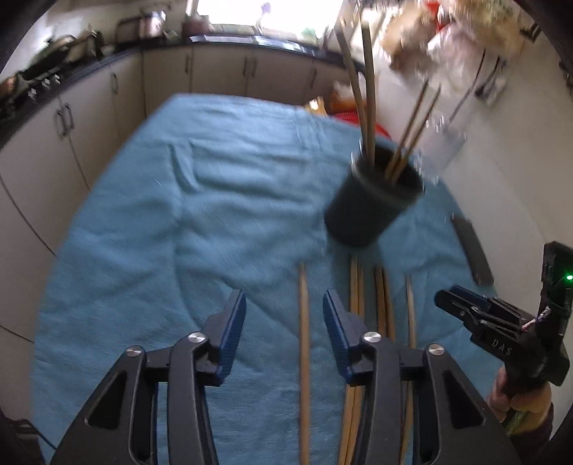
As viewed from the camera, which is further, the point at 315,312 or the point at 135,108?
the point at 135,108

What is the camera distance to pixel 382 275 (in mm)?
239

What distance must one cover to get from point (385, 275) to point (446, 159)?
0.392 m

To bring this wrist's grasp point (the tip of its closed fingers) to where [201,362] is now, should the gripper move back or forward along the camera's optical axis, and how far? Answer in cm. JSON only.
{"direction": "back", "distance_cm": 6.4}

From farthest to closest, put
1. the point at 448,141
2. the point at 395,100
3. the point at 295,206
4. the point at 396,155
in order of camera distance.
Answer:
the point at 395,100, the point at 448,141, the point at 295,206, the point at 396,155

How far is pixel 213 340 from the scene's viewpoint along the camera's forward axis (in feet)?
0.249

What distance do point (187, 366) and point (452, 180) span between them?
0.791m

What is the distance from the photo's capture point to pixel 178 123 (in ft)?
1.046

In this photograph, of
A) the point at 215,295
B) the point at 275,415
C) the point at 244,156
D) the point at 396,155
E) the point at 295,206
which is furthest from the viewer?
the point at 244,156

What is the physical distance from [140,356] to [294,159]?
1.053 ft

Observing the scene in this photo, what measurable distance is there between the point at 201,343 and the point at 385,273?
22.6 centimetres

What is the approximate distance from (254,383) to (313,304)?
9.1 centimetres

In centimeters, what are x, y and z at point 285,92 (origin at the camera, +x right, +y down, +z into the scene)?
(0.1, -92.9, 117.8)

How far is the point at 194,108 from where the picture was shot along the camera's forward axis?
364mm

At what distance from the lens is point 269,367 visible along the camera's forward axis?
0.157 m

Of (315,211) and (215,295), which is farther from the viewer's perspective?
(315,211)

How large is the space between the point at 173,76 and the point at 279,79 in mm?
689

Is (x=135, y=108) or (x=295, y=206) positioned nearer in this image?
(x=295, y=206)

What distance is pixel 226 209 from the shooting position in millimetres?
237

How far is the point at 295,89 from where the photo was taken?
3.825 feet

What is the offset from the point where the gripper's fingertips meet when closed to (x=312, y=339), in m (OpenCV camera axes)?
(0.024, 0.055, 0.048)

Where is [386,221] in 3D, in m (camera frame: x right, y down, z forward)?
(0.106, -0.017, 0.213)

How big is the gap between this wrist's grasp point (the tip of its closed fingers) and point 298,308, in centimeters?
7.0

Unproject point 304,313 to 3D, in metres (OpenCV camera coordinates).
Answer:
(0.017, 0.068, 0.192)

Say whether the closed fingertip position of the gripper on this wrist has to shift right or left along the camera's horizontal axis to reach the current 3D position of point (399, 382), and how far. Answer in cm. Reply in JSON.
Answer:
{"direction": "right", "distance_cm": 3.6}

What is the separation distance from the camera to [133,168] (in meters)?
0.237

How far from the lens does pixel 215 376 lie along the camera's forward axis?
0.063 meters
